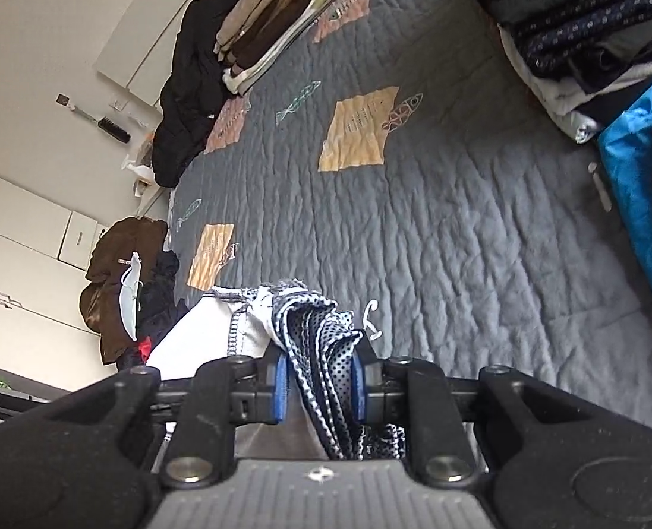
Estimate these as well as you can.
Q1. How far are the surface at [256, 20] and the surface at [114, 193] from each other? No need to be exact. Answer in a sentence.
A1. The distance is about 168 cm.

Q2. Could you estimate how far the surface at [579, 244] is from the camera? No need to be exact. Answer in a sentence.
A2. Its depth is about 44 cm.

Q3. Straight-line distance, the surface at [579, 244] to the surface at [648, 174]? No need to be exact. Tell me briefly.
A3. Around 12 cm.

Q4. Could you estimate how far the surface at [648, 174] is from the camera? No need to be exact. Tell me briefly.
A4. Estimated at 35 cm.

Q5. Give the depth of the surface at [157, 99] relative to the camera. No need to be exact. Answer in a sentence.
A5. It's 187 cm away.

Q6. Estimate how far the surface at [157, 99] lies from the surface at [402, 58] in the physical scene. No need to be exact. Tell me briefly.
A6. About 146 cm, straight-line.

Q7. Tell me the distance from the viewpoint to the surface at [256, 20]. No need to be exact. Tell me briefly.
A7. 122 cm or so.

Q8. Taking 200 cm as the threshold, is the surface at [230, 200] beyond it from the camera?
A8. No.

